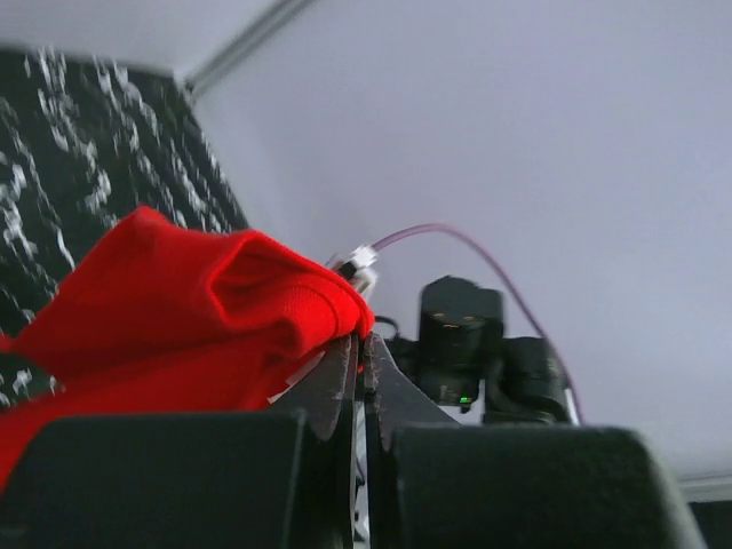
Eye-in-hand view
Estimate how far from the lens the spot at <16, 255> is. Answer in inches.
20.2
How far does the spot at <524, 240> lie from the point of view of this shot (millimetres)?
738
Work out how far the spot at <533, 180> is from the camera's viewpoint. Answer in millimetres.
708
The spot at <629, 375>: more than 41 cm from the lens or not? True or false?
true
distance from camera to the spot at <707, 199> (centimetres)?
62.7
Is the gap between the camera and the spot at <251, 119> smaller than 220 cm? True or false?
true
